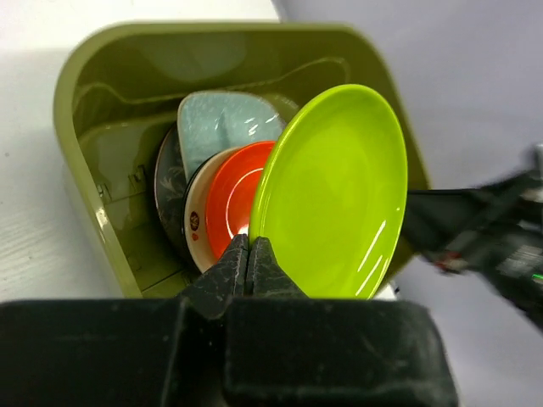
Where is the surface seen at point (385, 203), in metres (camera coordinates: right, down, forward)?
(0.087, -0.003, 0.239)

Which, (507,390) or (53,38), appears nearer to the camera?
(53,38)

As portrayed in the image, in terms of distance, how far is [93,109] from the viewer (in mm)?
278

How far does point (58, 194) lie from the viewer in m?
0.32

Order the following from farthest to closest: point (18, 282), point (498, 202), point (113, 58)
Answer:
point (18, 282) > point (498, 202) > point (113, 58)

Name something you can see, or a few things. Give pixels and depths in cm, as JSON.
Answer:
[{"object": "lime green plate", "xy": [335, 195], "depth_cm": 21.1}, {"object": "mint plate", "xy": [225, 123], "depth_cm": 35.9}, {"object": "cream plate", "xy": [197, 222], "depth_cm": 30.2}]

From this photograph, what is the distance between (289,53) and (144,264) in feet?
0.92

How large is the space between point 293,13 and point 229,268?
24.92 inches

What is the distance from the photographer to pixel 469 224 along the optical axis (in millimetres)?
265

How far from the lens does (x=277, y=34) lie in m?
0.32

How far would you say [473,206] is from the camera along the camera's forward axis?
0.882ft

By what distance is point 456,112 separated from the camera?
1.591 feet

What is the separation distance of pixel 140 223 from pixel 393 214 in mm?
244

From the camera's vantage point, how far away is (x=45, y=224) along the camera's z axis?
30.9cm

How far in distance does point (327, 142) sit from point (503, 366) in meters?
0.65

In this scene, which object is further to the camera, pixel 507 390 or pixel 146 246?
pixel 507 390

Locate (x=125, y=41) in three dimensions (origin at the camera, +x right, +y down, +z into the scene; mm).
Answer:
(-93, -109, 219)

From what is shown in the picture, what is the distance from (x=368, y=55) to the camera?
0.41 m
